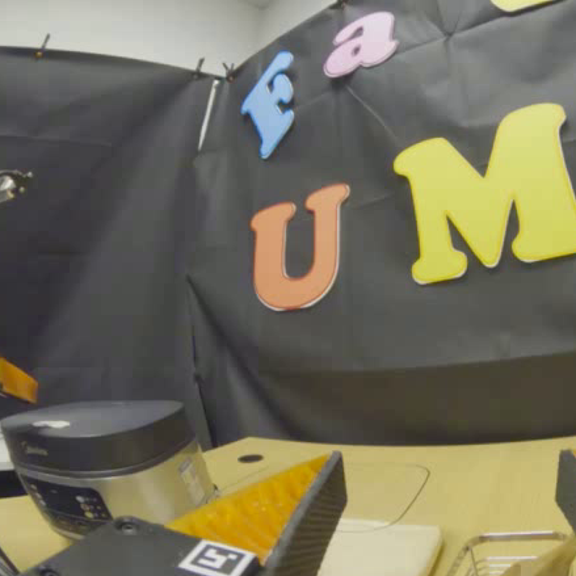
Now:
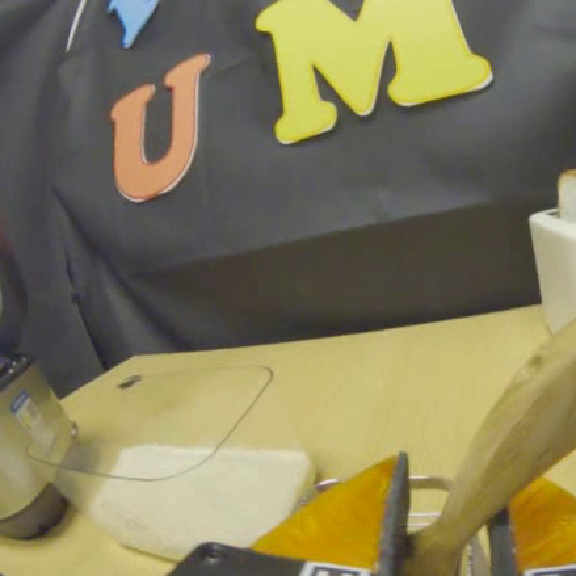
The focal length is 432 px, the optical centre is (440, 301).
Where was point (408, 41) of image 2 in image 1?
[529, 202]
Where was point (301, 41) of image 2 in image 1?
[435, 190]
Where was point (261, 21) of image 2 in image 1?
[398, 164]
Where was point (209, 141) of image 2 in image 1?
[349, 269]
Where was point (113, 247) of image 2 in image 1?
[245, 344]
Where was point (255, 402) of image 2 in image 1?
[379, 497]
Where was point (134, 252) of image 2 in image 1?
[267, 353]
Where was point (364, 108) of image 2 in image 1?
[490, 260]
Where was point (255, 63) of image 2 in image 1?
[392, 203]
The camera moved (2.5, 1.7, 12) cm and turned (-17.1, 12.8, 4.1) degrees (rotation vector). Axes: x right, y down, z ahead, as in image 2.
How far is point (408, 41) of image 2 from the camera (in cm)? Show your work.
Match in image 1: (529, 202)
Lens distortion: too large to triangulate
Estimated depth ~ 50.8 cm
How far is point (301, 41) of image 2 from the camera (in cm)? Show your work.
Match in image 1: (435, 190)
Lens distortion: too large to triangulate
Estimated depth ~ 54.4 cm
